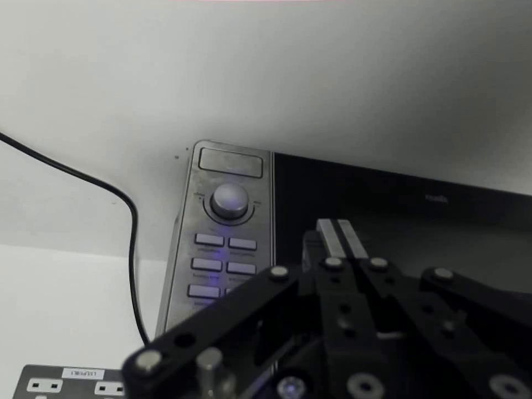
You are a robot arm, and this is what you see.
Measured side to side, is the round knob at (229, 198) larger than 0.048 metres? No
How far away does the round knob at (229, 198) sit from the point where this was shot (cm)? 31.7
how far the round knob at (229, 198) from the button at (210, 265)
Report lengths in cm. 6.0
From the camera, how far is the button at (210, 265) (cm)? 28.9
